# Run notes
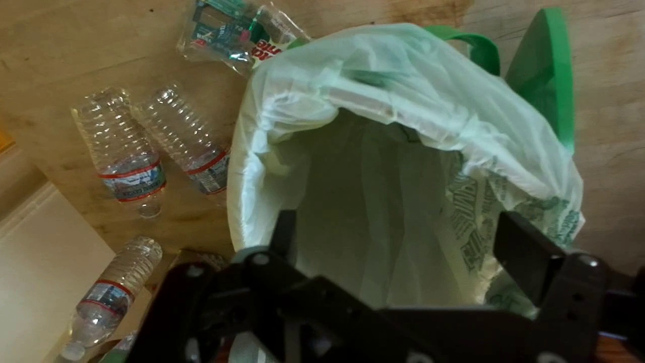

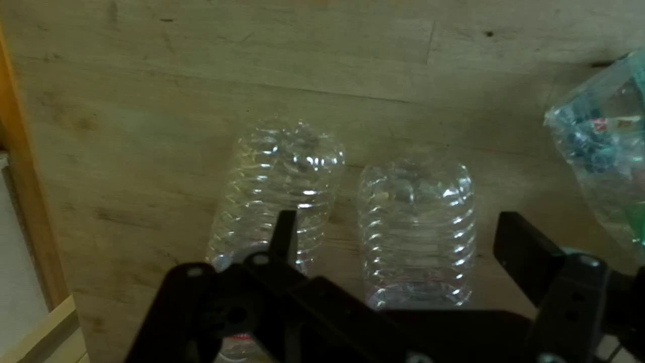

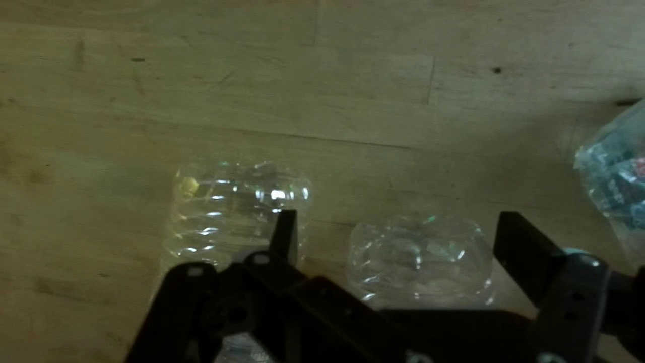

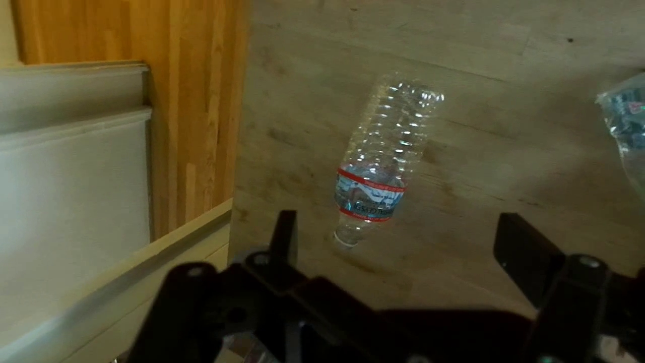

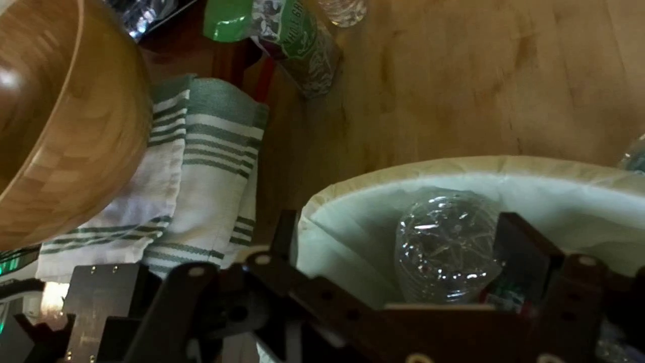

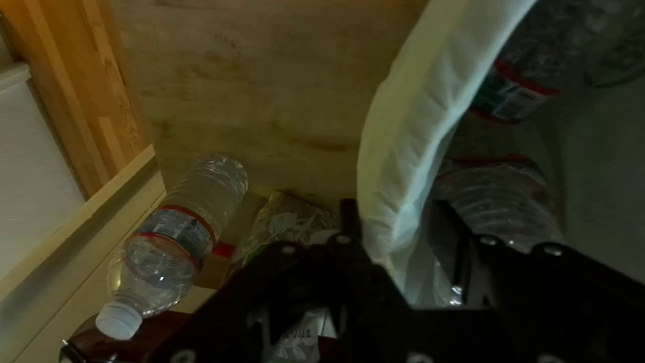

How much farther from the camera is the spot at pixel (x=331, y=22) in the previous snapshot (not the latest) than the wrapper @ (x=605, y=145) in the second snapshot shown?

353 millimeters

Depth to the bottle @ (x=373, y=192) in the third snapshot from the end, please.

352 millimeters

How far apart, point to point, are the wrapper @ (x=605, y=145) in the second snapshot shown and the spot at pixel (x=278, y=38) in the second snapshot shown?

189 millimeters

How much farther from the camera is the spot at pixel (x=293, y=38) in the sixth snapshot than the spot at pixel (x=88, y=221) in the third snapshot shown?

86 millimeters

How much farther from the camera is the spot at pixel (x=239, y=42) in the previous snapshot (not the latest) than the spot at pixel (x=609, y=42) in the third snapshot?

283 millimeters

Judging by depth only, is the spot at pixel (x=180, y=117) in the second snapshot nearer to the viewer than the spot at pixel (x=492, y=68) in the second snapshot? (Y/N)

N

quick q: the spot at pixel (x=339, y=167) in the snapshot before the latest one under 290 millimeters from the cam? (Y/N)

N

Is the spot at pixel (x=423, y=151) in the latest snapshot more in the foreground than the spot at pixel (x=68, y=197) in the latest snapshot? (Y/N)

Y

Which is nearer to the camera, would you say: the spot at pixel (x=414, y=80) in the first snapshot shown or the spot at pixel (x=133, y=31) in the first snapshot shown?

the spot at pixel (x=414, y=80) in the first snapshot shown

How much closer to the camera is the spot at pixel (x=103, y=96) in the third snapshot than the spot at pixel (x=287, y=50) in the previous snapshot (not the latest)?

232 millimeters

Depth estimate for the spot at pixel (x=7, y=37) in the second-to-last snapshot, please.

422 millimeters

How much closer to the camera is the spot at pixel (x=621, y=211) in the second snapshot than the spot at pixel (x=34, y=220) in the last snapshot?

1369 millimeters

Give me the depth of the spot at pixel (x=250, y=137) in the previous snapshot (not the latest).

411 millimeters

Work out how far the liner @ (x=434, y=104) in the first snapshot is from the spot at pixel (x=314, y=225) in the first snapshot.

260 millimeters

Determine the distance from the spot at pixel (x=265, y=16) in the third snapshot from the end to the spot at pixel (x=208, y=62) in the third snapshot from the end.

1250 millimeters

